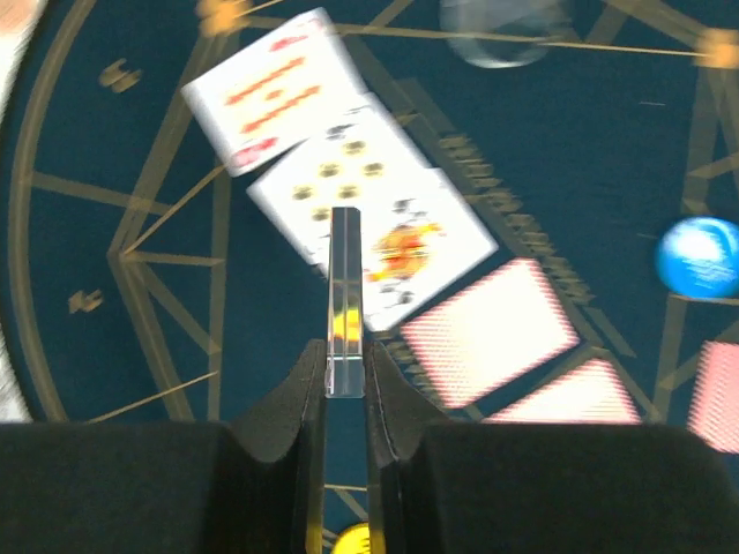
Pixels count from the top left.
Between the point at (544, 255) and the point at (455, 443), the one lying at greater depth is the point at (544, 255).
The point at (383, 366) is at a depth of 4.6 inches.
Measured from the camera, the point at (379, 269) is 12.2 inches away.
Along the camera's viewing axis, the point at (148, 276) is 12.2 inches out.
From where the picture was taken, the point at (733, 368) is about 12.6 inches away.
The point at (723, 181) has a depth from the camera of 12.0 inches.
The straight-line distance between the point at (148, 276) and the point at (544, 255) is 9.8 inches.
